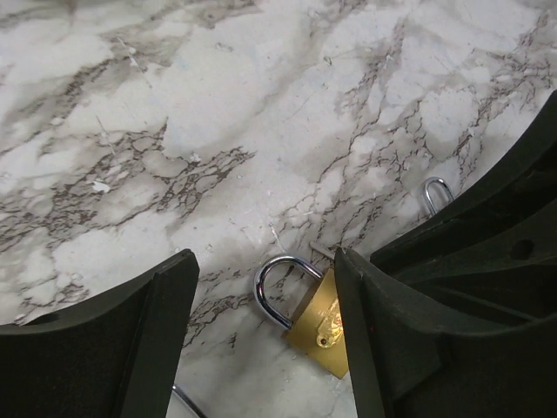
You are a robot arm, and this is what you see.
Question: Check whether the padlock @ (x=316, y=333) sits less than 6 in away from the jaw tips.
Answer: Yes.

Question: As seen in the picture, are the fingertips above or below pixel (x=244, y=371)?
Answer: Above.

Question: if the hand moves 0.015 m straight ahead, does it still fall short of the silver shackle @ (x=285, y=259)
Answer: Yes.

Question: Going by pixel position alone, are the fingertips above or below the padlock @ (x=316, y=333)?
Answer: Above.

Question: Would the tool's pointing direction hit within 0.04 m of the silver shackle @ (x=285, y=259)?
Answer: No.

